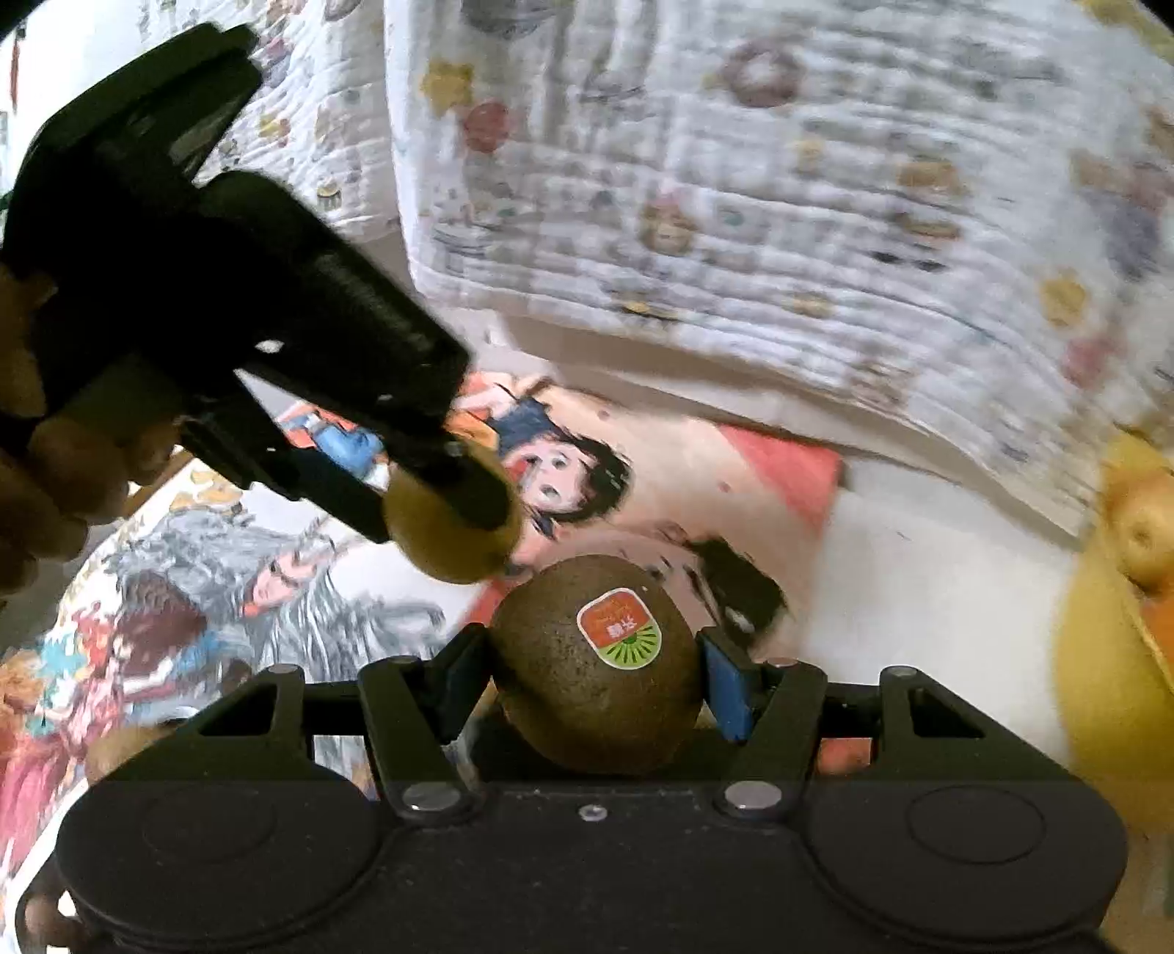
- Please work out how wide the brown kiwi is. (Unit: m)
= 0.049
